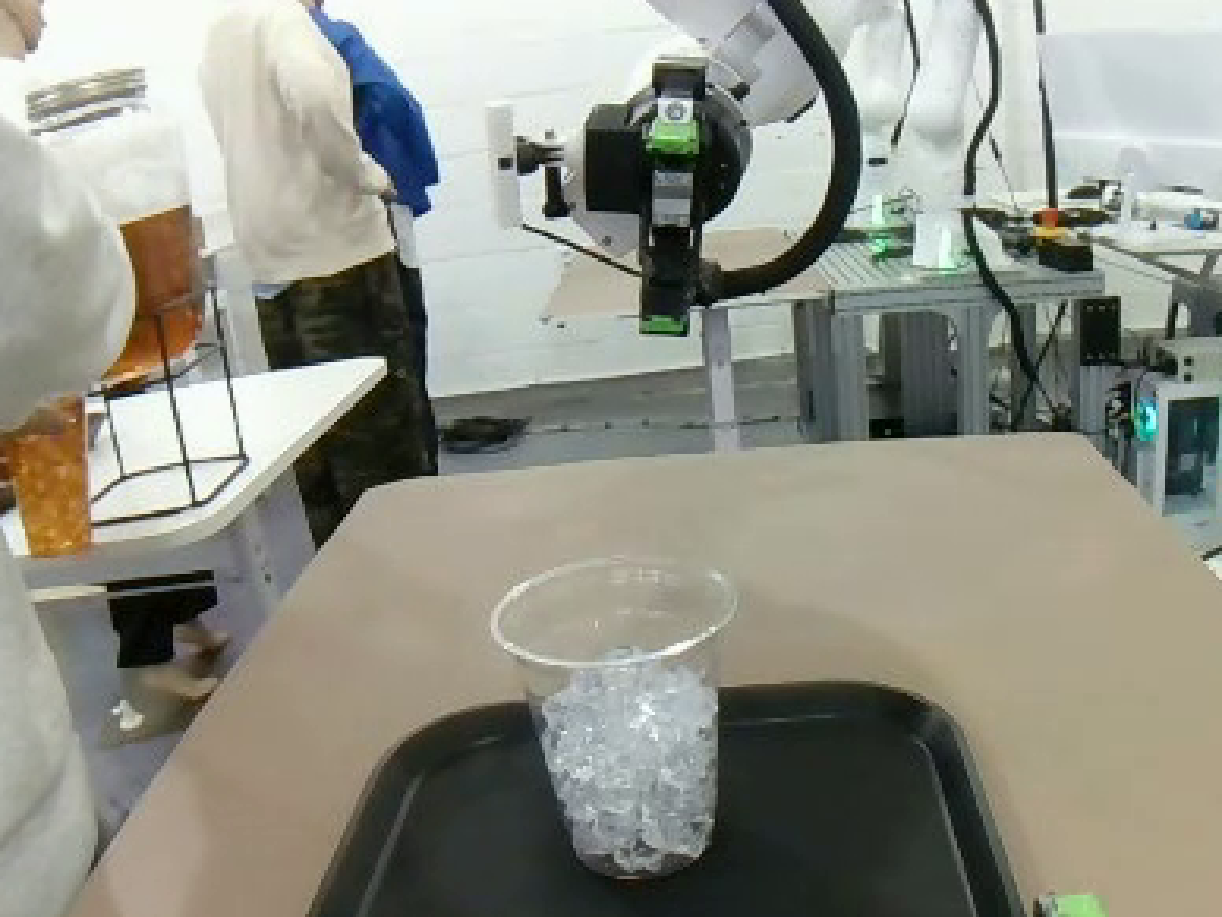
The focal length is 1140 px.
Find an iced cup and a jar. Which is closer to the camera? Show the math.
Iced cup: at (603, 723), depth ≈ 39.6 cm
Jar: at (99, 118), depth ≈ 78.6 cm
Depths: 39.6 < 78.6
Closer to the camera: iced cup
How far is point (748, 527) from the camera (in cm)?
75.8
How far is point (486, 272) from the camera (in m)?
4.04
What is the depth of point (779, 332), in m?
3.68
